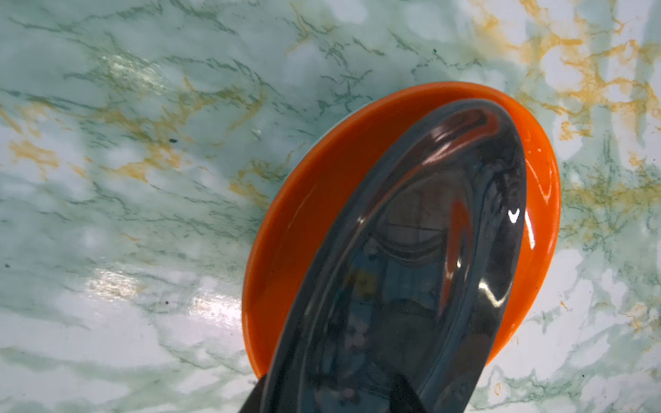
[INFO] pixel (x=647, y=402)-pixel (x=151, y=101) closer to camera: pixel (x=151, y=101)
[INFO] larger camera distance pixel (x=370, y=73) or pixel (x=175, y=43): pixel (x=370, y=73)
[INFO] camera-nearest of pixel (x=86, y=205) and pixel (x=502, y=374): pixel (x=86, y=205)
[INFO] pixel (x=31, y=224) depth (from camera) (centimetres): 11.4
